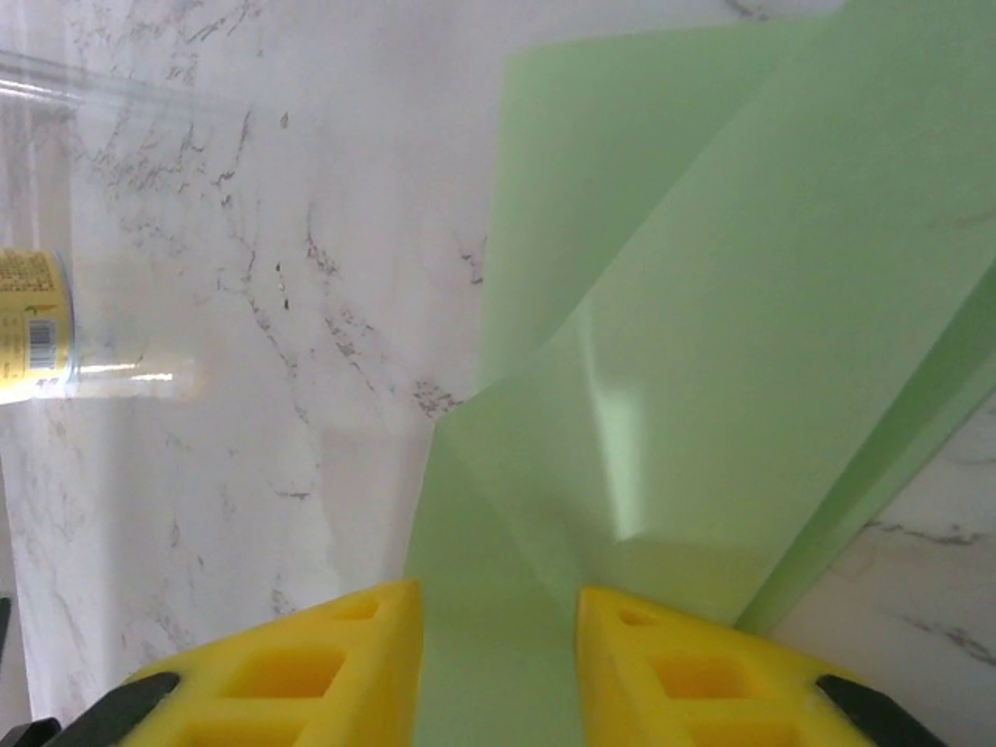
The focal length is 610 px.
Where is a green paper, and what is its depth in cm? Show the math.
Pixel: (783, 315)
Endpoints: (587, 254), (853, 525)
Apparent size = sqrt((853 - 587)**2 + (525 - 254)**2) = 380 px
Real size ~ 4.8 cm
Distance = focal length * real size / apparent size = 610 * 4.8 / 380 = 7.7 cm
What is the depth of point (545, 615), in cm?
10.1
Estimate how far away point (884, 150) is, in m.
0.062
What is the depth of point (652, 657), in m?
0.068
